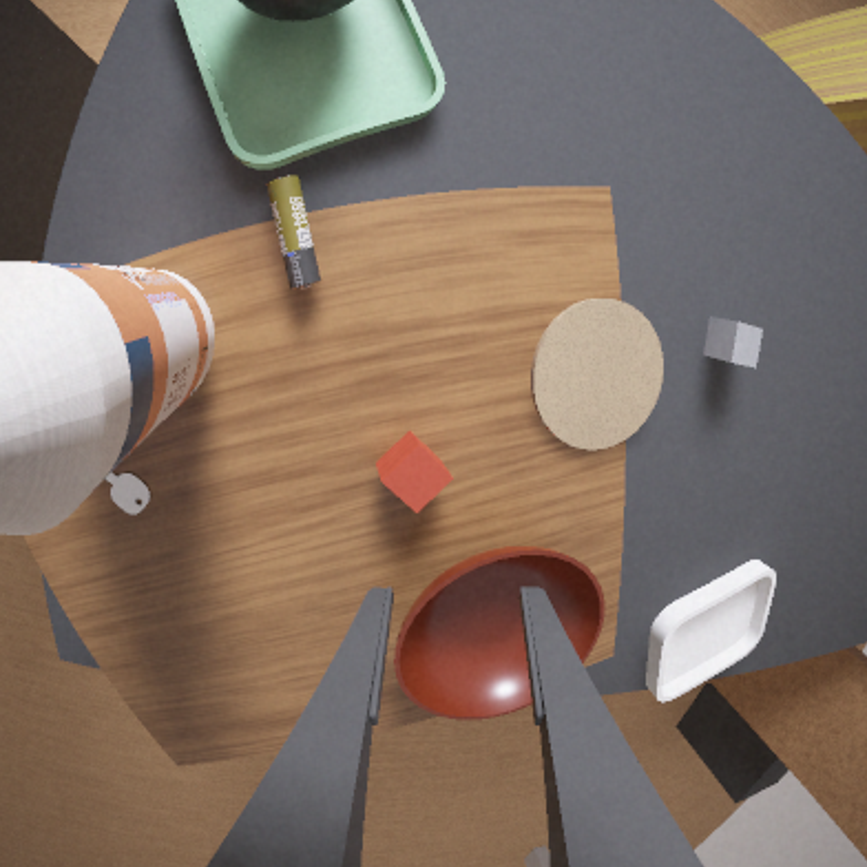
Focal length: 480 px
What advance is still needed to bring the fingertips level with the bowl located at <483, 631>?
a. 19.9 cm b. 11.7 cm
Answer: b.
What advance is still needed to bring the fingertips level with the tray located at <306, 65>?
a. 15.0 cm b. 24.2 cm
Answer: a.
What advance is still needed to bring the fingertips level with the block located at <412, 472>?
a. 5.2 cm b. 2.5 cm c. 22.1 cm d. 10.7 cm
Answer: d.
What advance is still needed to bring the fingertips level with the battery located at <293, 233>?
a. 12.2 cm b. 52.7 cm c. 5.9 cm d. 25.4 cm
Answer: a.
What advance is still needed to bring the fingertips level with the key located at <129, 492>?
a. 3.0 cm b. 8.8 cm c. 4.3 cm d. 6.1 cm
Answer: b.
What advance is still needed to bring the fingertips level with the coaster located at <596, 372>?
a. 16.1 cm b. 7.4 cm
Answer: a.
